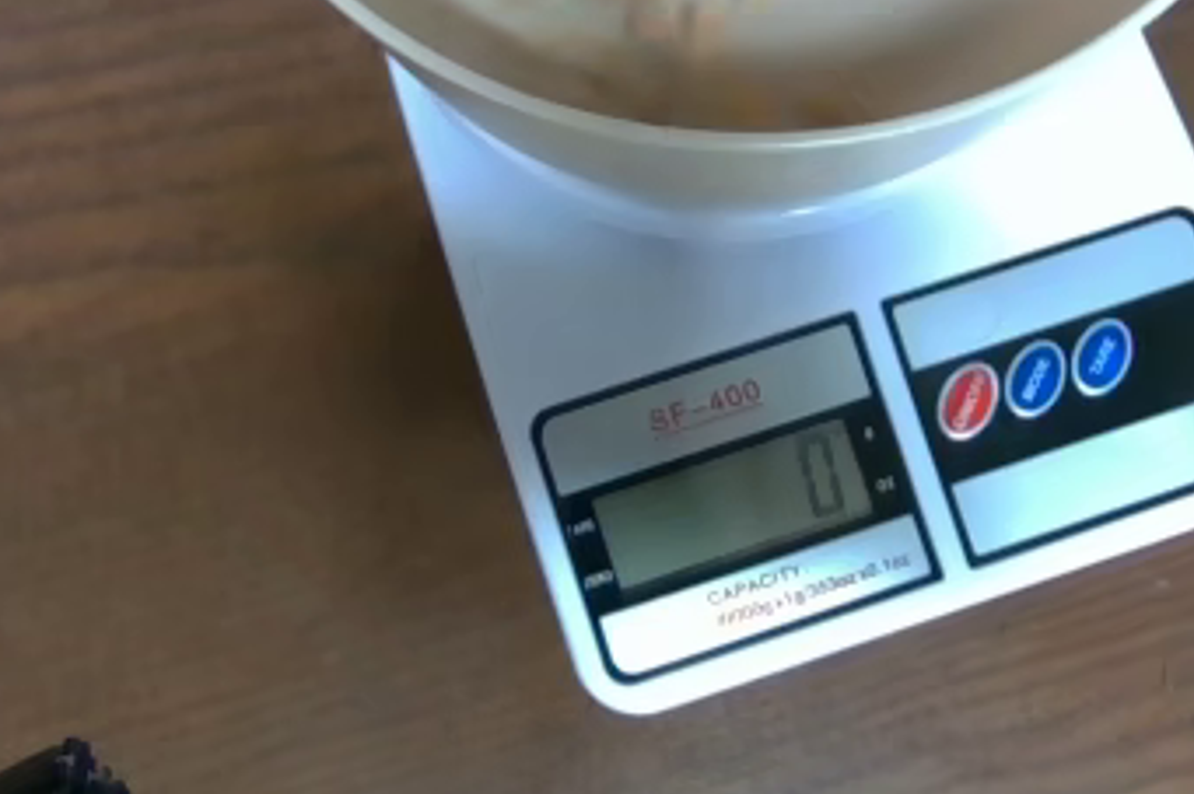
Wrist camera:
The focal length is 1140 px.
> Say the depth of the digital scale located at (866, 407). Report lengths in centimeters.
About 22.4 centimeters.
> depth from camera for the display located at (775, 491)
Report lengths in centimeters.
That's 22.2 centimeters.
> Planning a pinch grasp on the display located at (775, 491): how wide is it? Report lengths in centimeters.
Roughly 1.9 centimeters.
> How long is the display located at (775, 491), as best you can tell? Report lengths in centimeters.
I'd guess 5.1 centimeters.
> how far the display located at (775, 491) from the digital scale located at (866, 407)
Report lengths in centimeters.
I get 2.4 centimeters.
